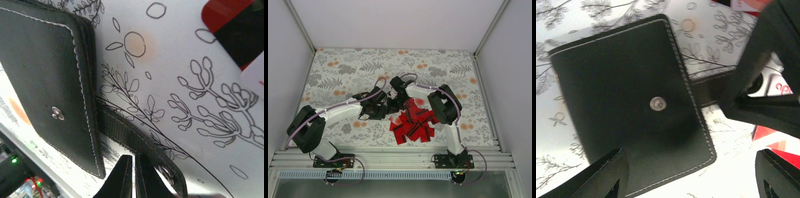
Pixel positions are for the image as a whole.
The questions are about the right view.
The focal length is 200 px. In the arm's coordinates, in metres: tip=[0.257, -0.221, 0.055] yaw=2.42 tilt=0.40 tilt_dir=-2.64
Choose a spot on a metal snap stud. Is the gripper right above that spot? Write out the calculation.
Metal snap stud: at (657, 102)
Spot straight below the gripper: (686, 138)
Offset right in the picture ≈ -0.018 m
Offset up in the picture ≈ 0.024 m
Picture right, in the arm's axes = (cos(yaw), sin(yaw)) = (cos(2.42), sin(2.42)) = (-0.751, 0.661)
Picture up, in the arm's axes = (-sin(yaw), cos(yaw)) = (-0.661, -0.751)
Move = offset right * picture right + offset up * picture up = -0.018 * (-0.751, 0.661) + 0.024 * (-0.661, -0.751) = (-0.002, -0.030) m
Target = tip + move = (0.257, -0.221) + (-0.002, -0.030) = (0.255, -0.251) m
Length of the move = sqrt((-0.002)^2 + (-0.030)^2) = 0.030 m
Lined up (within 0.02 m)? 0.030 >= 0.02, so no
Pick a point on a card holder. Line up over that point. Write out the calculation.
Card holder: at (627, 93)
Spot straight below the gripper: (686, 138)
Offset right in the picture ≈ -0.036 m
Offset up in the picture ≈ 0.031 m
Picture right, in the arm's axes = (cos(yaw), sin(yaw)) = (cos(2.42), sin(2.42)) = (-0.751, 0.661)
Picture up, in the arm's axes = (-sin(yaw), cos(yaw)) = (-0.661, -0.751)
Move = offset right * picture right + offset up * picture up = -0.036 * (-0.751, 0.661) + 0.031 * (-0.661, -0.751) = (0.007, -0.047) m
Target = tip + move = (0.257, -0.221) + (0.007, -0.047) = (0.264, -0.268) m
Length of the move = sqrt(0.007^2 + (-0.047)^2) = 0.048 m
Lined up before the move (within 0.02 m)? 0.048 >= 0.02, so no
